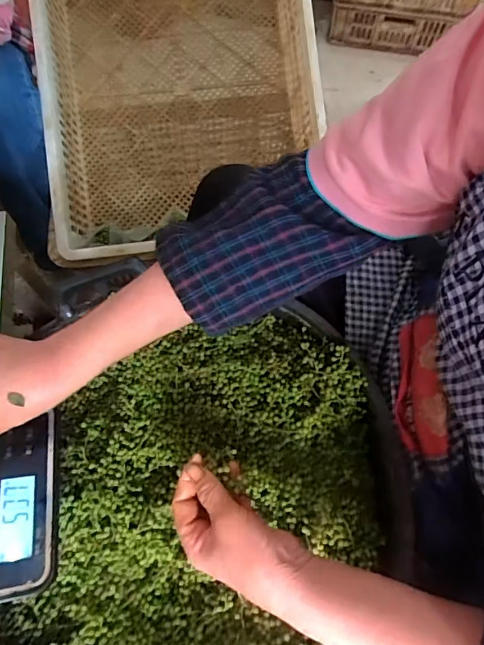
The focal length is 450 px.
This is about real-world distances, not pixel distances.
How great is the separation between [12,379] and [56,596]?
0.919 feet

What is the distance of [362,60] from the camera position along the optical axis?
1.40m

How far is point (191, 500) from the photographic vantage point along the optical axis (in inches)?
14.99

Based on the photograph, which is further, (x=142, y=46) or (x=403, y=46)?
(x=403, y=46)

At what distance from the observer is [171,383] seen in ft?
1.61

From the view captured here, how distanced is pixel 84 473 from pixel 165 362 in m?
0.14

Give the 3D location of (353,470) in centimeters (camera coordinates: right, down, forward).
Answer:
(10.9, 14.2, 45.1)

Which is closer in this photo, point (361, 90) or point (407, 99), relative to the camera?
point (407, 99)

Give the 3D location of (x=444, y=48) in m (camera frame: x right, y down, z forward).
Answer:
(0.110, -0.149, 0.230)

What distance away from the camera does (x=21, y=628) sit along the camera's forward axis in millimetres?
475

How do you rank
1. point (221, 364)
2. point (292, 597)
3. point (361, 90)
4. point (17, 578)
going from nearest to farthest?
1. point (292, 597)
2. point (17, 578)
3. point (221, 364)
4. point (361, 90)

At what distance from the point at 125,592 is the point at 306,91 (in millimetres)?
749

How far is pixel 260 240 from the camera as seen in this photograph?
31.1 cm

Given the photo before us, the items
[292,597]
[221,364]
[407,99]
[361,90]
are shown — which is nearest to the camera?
[407,99]

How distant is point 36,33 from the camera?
675 mm

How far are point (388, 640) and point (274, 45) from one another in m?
0.95

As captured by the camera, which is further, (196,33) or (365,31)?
(365,31)

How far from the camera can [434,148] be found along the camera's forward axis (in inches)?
9.73

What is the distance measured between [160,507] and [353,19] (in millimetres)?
1488

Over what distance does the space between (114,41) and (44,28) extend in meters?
0.19

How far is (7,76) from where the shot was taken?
0.60 metres

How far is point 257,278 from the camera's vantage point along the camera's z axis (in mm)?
325

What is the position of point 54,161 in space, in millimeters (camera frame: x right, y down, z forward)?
(-297, -257, 688)
